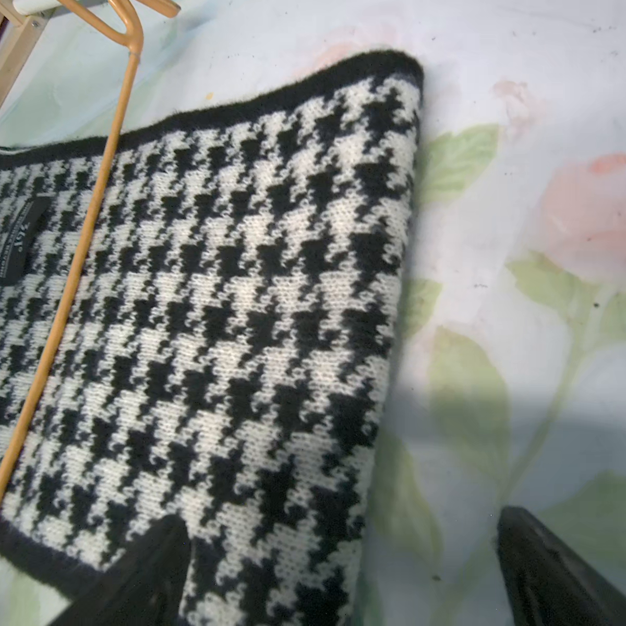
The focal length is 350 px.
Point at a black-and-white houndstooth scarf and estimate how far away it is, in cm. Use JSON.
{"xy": [209, 411], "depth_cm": 13.4}
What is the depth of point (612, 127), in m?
0.132
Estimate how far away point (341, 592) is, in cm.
10.6
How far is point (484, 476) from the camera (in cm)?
11.5
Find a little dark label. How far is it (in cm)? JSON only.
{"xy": [24, 223], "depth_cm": 21.6}
